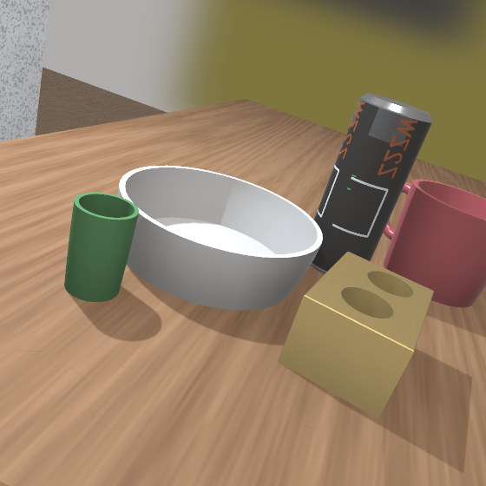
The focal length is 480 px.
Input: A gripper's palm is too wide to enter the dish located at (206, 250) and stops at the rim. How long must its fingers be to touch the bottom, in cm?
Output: About 4.0 centimeters.
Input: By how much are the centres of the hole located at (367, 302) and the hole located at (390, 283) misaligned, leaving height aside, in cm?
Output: About 3.8 centimeters.
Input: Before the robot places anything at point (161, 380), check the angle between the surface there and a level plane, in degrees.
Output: About 0°.
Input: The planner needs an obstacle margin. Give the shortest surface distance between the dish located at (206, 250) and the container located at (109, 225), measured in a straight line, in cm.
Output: About 0.9 centimeters.
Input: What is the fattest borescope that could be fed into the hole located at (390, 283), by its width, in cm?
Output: About 2.8 centimeters.
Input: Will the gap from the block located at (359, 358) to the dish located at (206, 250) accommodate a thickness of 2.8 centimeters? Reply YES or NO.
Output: NO.
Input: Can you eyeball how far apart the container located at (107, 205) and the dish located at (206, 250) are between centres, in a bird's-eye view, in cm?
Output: About 9.6 centimeters.
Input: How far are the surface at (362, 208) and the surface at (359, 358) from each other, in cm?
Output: About 14.0 centimeters.
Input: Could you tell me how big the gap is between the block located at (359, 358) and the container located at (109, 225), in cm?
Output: About 9.5 centimeters.
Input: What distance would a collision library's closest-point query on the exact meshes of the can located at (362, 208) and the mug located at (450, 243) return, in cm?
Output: About 2.4 centimeters.
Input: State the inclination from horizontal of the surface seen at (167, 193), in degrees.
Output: About 80°.
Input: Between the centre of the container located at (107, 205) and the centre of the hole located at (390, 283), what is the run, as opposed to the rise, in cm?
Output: About 16.7 centimeters.
